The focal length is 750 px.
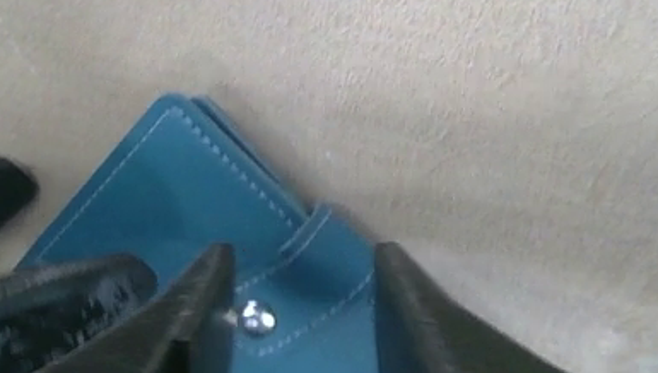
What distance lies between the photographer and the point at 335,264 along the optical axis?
17.1 cm

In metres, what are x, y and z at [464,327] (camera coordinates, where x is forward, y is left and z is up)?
(0.099, -0.018, -0.019)

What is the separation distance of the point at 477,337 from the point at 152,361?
0.133ft

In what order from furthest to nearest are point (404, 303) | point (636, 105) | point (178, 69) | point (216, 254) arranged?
point (178, 69), point (636, 105), point (216, 254), point (404, 303)

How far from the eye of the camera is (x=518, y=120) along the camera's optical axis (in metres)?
0.17

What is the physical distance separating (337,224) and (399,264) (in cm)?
3.9

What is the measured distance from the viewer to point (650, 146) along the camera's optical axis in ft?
0.53

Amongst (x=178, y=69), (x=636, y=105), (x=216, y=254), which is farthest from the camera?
(x=178, y=69)

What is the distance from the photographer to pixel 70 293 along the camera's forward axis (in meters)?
0.14

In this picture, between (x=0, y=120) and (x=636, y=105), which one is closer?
(x=636, y=105)

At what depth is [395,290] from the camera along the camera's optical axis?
0.396ft

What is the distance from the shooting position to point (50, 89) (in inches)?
7.53

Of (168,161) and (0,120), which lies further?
(0,120)

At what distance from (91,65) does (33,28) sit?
0.059 feet

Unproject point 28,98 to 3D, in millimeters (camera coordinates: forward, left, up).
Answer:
(194, 79, 23)

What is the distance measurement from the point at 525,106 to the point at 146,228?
0.09 meters

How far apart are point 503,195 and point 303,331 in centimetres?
5.7

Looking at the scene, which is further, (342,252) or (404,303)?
(342,252)

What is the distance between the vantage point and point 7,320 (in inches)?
5.32

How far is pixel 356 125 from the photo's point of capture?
176 mm

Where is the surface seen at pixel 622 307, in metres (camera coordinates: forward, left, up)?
(0.176, -0.069, -0.028)

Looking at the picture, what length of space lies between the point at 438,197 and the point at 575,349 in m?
0.05

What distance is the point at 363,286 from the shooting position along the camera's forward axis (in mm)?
173
